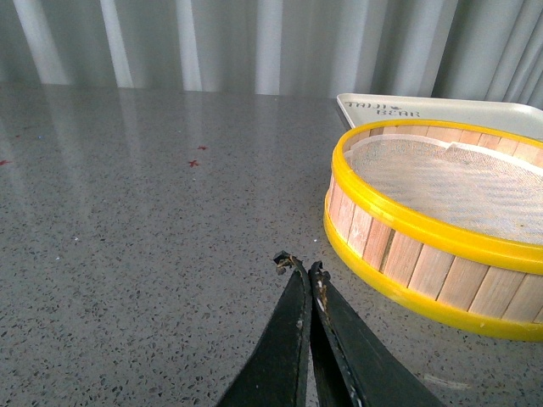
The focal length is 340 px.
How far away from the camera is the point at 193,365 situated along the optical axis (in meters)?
0.18

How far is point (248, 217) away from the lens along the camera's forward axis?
0.31 m

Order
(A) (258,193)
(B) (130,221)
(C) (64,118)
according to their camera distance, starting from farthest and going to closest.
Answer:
(C) (64,118), (A) (258,193), (B) (130,221)

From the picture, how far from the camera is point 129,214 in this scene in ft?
0.99

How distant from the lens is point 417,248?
204 millimetres

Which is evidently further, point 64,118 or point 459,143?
point 64,118

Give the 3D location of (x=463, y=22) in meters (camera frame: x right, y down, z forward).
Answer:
(0.366, -0.354, 0.637)

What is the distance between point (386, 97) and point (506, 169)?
385 millimetres

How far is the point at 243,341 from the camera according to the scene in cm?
19.7

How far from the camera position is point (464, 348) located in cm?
20.0

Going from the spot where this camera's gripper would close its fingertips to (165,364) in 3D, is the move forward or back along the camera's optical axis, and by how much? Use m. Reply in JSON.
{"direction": "forward", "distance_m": 0.082}

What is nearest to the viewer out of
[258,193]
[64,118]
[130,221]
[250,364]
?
[250,364]

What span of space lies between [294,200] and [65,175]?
24.5 centimetres

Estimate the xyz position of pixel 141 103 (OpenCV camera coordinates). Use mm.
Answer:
(-234, -190, 606)

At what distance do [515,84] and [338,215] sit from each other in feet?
2.13

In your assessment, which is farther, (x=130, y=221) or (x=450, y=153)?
(x=450, y=153)

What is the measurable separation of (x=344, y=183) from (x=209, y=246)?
4.54 inches

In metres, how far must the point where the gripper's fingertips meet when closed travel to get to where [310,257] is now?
0.17

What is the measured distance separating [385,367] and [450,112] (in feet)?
2.31

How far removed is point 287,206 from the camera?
32.7cm

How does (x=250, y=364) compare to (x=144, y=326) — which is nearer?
(x=250, y=364)

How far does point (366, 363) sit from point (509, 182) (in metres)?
0.34

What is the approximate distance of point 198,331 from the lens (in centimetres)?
20.1

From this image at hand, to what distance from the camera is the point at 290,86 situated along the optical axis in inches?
27.35

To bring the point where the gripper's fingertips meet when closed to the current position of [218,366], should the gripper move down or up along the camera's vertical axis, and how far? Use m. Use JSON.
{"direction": "down", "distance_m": 0.065}

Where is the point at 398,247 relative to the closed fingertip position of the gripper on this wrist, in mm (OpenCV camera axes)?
(71, 3, 111)

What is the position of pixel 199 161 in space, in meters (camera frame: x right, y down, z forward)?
(-0.085, -0.056, 0.405)
